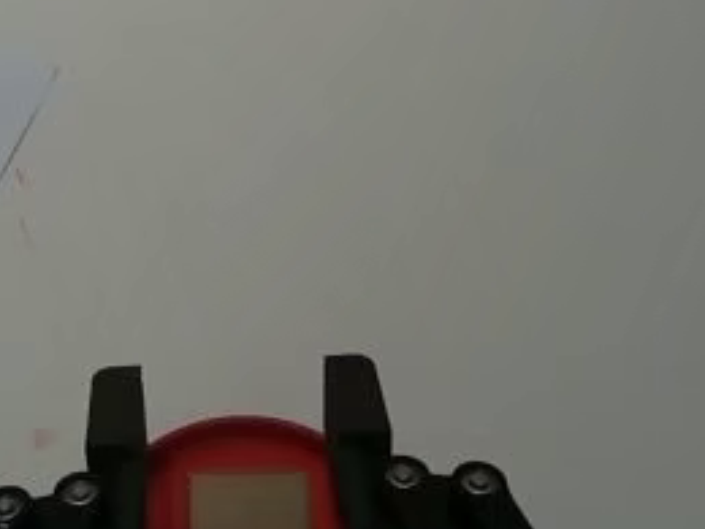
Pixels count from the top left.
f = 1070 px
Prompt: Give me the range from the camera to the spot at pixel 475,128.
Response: About 0.278 m

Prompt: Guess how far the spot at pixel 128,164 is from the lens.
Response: About 0.253 m

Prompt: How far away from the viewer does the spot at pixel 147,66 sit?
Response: About 0.270 m

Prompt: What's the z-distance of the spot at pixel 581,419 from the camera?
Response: About 0.239 m

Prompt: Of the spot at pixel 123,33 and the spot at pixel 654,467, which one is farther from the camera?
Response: The spot at pixel 123,33

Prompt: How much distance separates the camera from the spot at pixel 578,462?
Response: About 0.233 m

